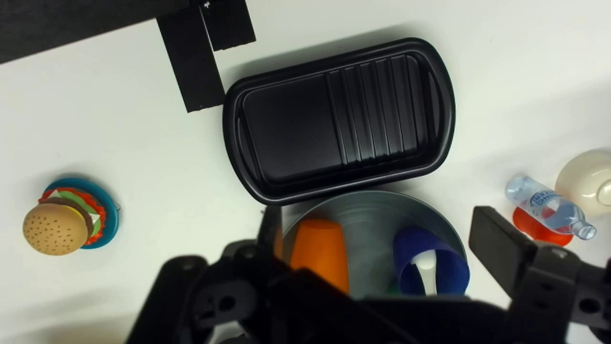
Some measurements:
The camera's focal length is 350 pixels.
A string stretched from the point at column 563, row 124 to the point at column 522, row 108 would measure 55 mm.
Between the point at column 314, row 120 and the point at column 142, row 254, the one that comes first in depth is the point at column 314, row 120.
Along the camera's viewing axis, the point at column 363, row 188 is 420 mm out.
From the viewpoint of this photo, the point at column 48, row 73 is 406 mm away.
Between the point at column 522, row 108 and the point at column 195, row 251, the nearer to the camera turns out to be the point at column 522, row 108.
The point at column 142, row 254 lies at a distance from the point at column 363, row 188 of about 309 mm.
